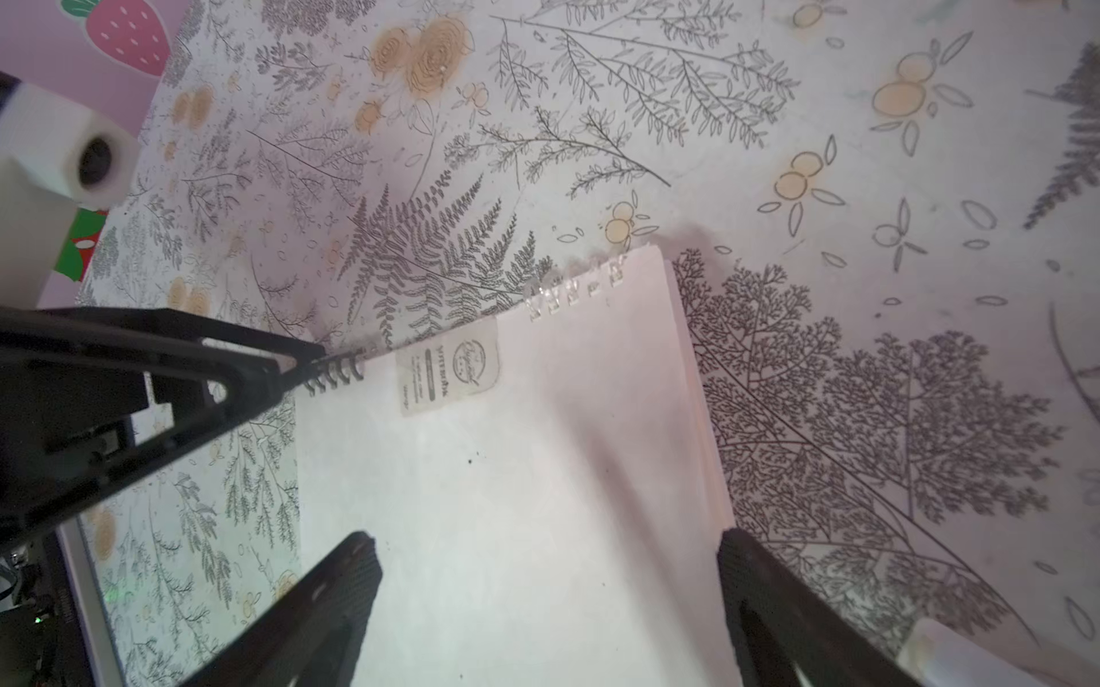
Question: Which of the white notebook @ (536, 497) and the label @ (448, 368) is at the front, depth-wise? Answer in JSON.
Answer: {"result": "white notebook"}

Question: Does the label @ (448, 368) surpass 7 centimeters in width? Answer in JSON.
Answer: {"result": false}

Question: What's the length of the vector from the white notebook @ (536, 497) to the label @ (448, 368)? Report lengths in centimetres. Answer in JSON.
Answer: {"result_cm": 7}

